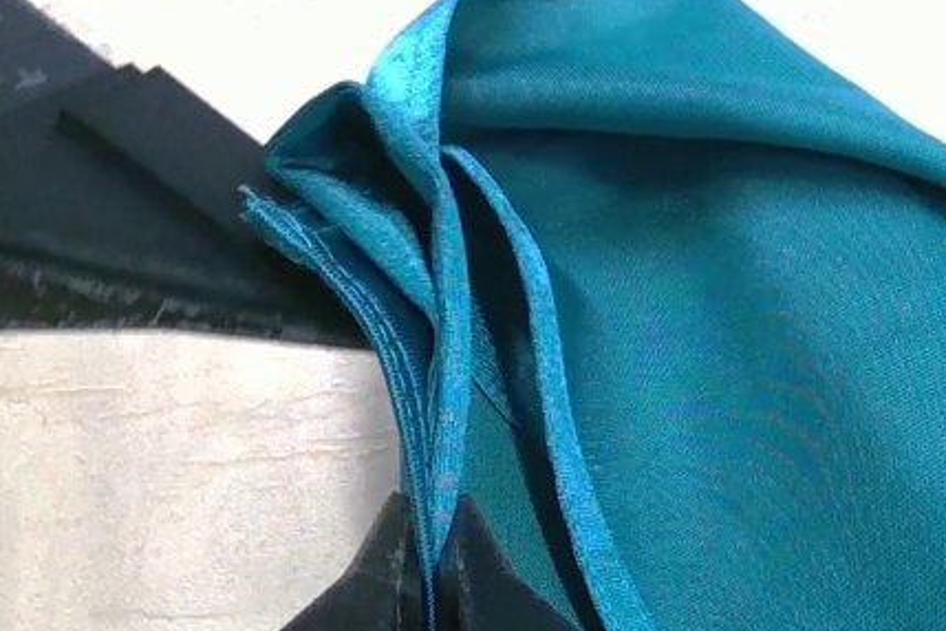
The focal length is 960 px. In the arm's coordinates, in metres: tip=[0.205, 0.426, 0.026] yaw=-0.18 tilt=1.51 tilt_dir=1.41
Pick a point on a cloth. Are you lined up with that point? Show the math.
Cloth: pixel (817, 460)
Where the gripper would land, going straight down: (468, 562)
Gap right in the picture ~ 0.058 m
Gap up in the picture ~ 0.002 m
Picture right, in the arm's axes = (cos(yaw), sin(yaw)) = (cos(-0.18), sin(-0.18)) = (0.984, -0.179)
Picture up, in the arm's axes = (-sin(yaw), cos(yaw)) = (0.179, 0.984)
Move = gap right * picture right + gap up * picture up = 0.058 * (0.984, -0.179) + 0.002 * (0.179, 0.984) = (0.057, -0.008) m
Goal = tip + move = (0.205, 0.426) + (0.057, -0.008) = (0.262, 0.418) m
Length of the move = sqrt(0.057**2 + (-0.008)**2) = 0.058 m
Lined up (within 0.02 m)? 0.058 >= 0.02, so no
